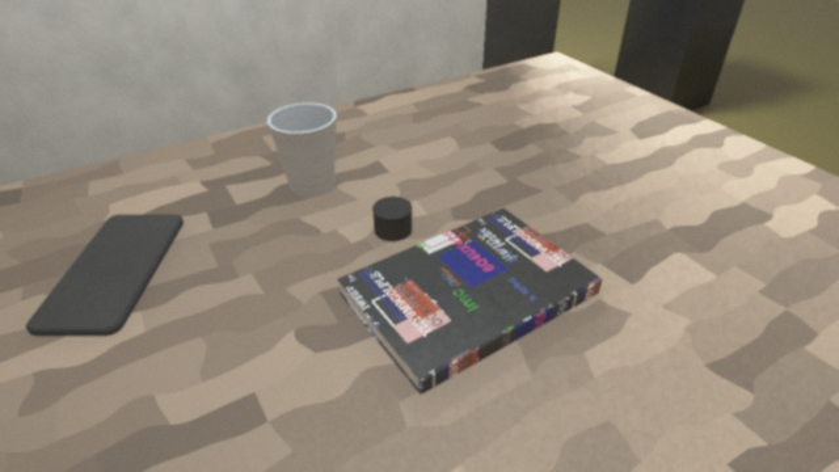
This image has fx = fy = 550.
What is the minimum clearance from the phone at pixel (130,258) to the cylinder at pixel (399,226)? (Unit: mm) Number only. 187
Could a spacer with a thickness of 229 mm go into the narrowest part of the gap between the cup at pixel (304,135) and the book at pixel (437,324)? No.
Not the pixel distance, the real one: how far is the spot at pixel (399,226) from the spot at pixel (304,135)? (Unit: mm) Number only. 126
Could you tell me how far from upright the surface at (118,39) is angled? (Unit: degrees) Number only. 0
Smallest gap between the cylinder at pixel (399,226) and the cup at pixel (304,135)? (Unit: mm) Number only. 75
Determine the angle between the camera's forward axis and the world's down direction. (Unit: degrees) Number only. 52
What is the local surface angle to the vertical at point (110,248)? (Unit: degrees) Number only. 90
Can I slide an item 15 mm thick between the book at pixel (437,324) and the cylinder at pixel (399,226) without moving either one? Yes.
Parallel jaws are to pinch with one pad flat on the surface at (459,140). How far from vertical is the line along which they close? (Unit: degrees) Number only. 0
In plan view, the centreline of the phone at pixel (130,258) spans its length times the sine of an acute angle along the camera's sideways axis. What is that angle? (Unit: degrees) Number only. 1
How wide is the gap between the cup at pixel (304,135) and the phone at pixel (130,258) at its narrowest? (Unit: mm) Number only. 109
